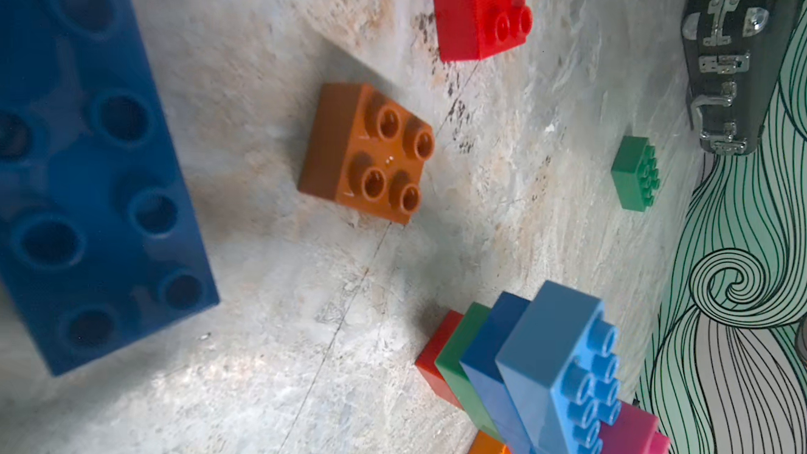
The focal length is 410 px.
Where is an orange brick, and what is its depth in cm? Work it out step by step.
Position in the image: (371, 144)
Edges: (310, 136), (424, 163)
Apparent size = sqrt((424 - 310)**2 + (163 - 136)**2) = 117 px
Physical size ~ 3.6 cm
Distance = focal length * physical size / apparent size = 410 * 3.6 / 117 = 12.6 cm
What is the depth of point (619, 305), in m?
0.471
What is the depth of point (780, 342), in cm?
64.1
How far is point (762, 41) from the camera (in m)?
0.375
